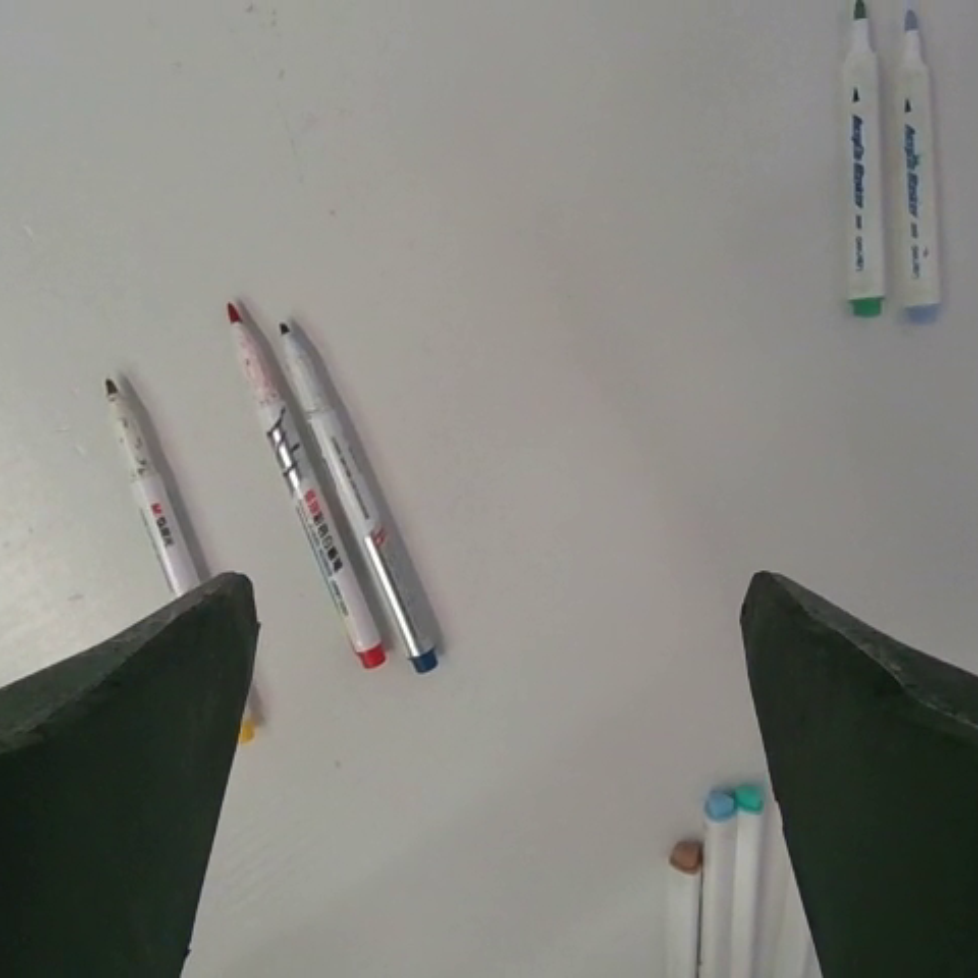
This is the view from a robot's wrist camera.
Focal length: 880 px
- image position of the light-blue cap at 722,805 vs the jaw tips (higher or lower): Lower
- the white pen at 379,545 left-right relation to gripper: Left
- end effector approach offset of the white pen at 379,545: 0.098 m
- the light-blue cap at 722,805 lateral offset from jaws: 0.086 m to the right
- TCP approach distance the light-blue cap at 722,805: 0.039 m
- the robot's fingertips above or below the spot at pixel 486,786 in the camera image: Above
